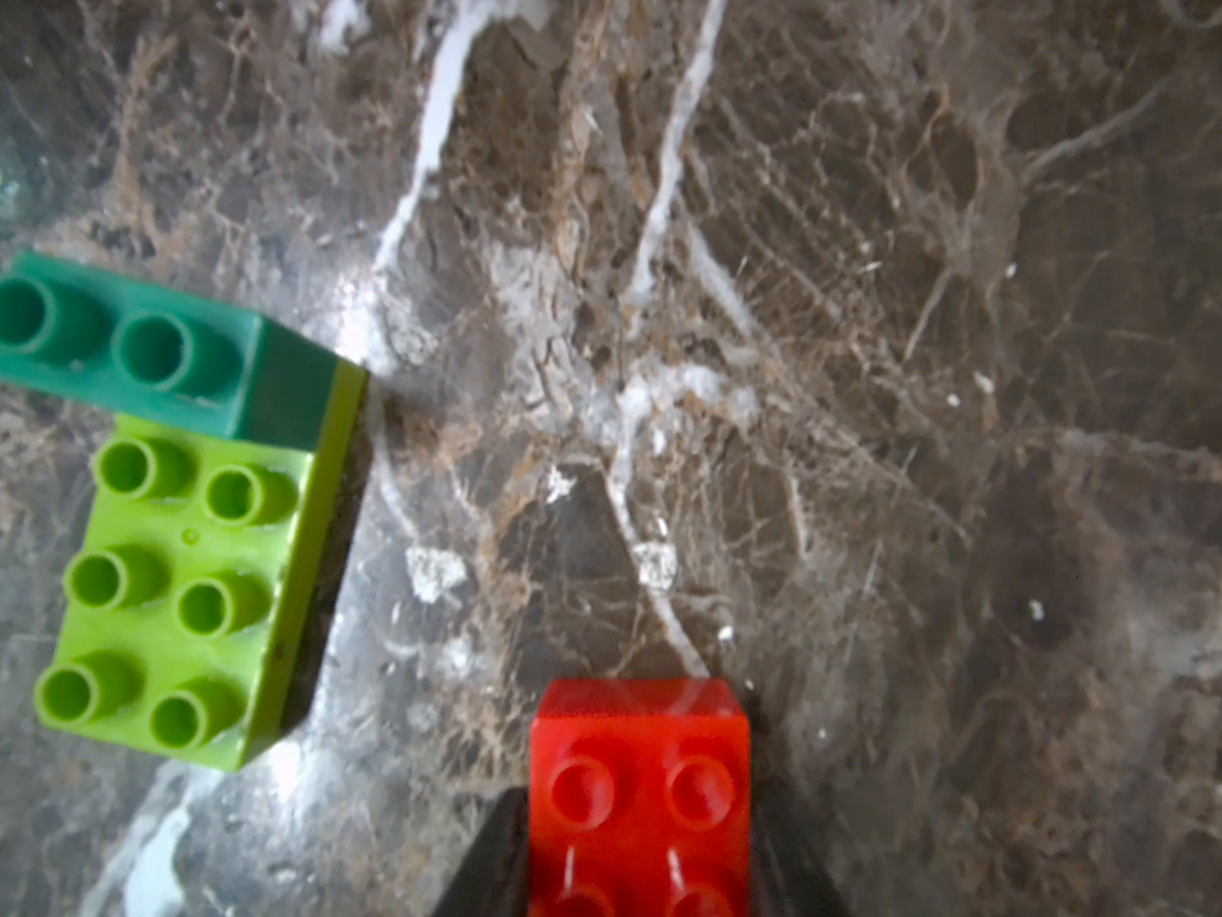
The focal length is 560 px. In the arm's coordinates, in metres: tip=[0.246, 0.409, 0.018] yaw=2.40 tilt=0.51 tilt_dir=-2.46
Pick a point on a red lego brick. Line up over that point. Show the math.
Red lego brick: pixel (639, 833)
Spot straight below the gripper: (644, 817)
Offset right in the picture ≈ -0.003 m
Offset up in the picture ≈ 0.006 m, after correcting for the viewing angle (in raw pixels, the point is below the landing spot)
Picture right, in the arm's axes = (cos(yaw), sin(yaw)) = (cos(2.40), sin(2.40)) = (-0.737, 0.675)
Picture up, in the arm's axes = (-sin(yaw), cos(yaw)) = (-0.675, -0.737)
Move = offset right * picture right + offset up * picture up = -0.003 * (-0.737, 0.675) + 0.006 * (-0.675, -0.737) = (-0.002, -0.006) m
New position = tip + move = (0.246, 0.409) + (-0.002, -0.006) = (0.244, 0.403) m
Length of the move = sqrt((-0.002)^2 + (-0.006)^2) = 0.006 m
Lined up before moving (within 0.02 m)? 0.006 < 0.02, so yes
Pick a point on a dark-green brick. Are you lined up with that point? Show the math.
Dark-green brick: pixel (126, 354)
Spot straight below the gripper: (644, 817)
Offset right in the picture ≈ -0.064 m
Offset up in the picture ≈ 0.064 m
Picture right, in the arm's axes = (cos(yaw), sin(yaw)) = (cos(2.40), sin(2.40)) = (-0.737, 0.675)
Picture up, in the arm's axes = (-sin(yaw), cos(yaw)) = (-0.675, -0.737)
Move = offset right * picture right + offset up * picture up = -0.064 * (-0.737, 0.675) + 0.064 * (-0.675, -0.737) = (0.004, -0.090) m
New position = tip + move = (0.246, 0.409) + (0.004, -0.090) = (0.250, 0.319) m
Length of the move = sqrt(0.004^2 + (-0.090)^2) = 0.090 m
Lined up (within 0.02 m)? 0.090 >= 0.02, so no
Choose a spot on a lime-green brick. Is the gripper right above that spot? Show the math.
Lime-green brick: pixel (185, 588)
Spot straight below the gripper: (644, 817)
Offset right in the picture ≈ -0.070 m
Offset up in the picture ≈ 0.036 m
Picture right, in the arm's axes = (cos(yaw), sin(yaw)) = (cos(2.40), sin(2.40)) = (-0.737, 0.675)
Picture up, in the arm's axes = (-sin(yaw), cos(yaw)) = (-0.675, -0.737)
Move = offset right * picture right + offset up * picture up = -0.070 * (-0.737, 0.675) + 0.036 * (-0.675, -0.737) = (0.027, -0.074) m
New position = tip + move = (0.246, 0.409) + (0.027, -0.074) = (0.273, 0.335) m
Length of the move = sqrt(0.027^2 + (-0.074)^2) = 0.079 m
Lined up (within 0.02 m)? 0.079 >= 0.02, so no
